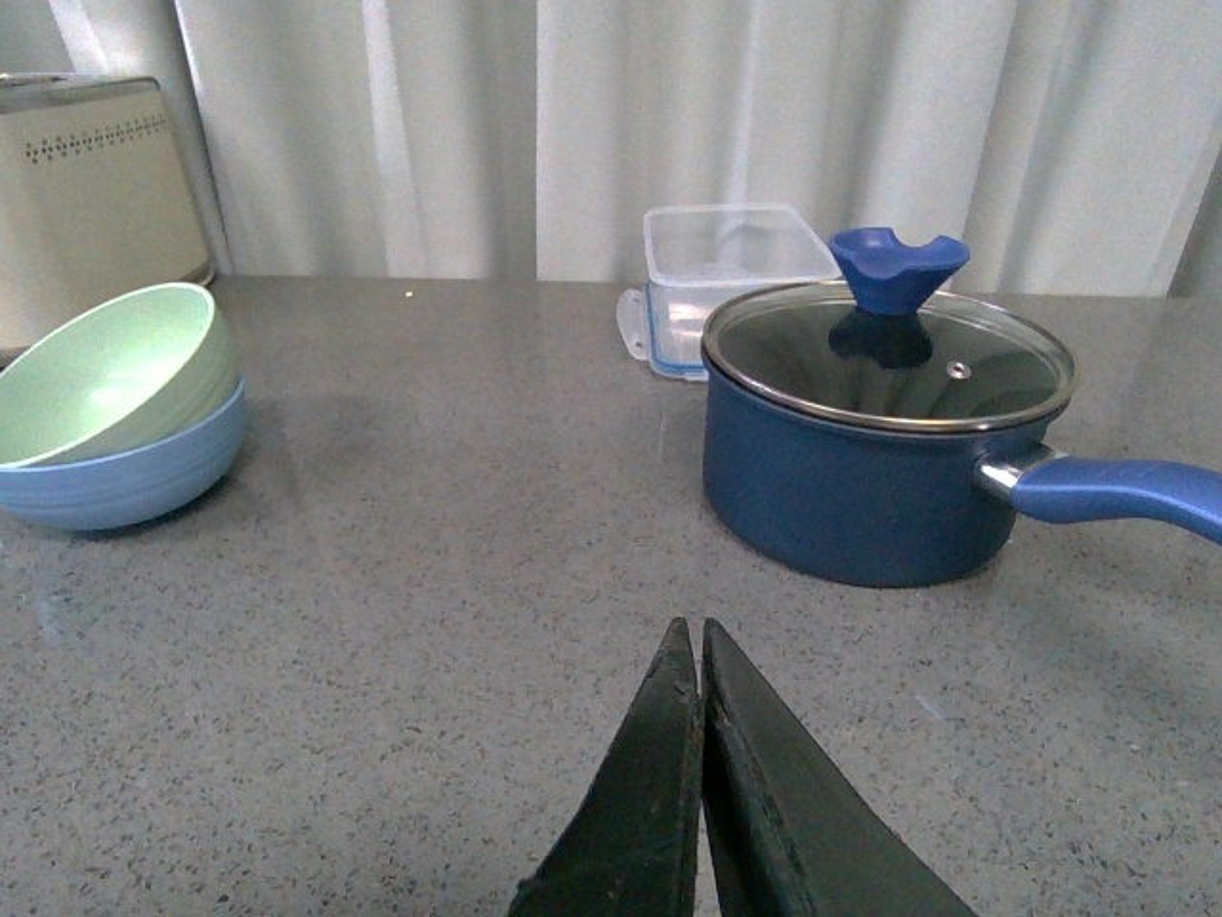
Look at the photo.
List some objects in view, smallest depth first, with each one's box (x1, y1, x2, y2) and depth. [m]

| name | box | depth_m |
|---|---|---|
| blue pot with lid | [701, 227, 1222, 586] | 0.289 |
| blue bowl | [0, 378, 246, 531] | 0.353 |
| light green bowl | [0, 283, 239, 468] | 0.425 |
| beige toaster | [0, 75, 214, 367] | 0.558 |
| white curtain | [0, 0, 1222, 296] | 0.638 |
| clear plastic container | [617, 204, 840, 380] | 0.706 |

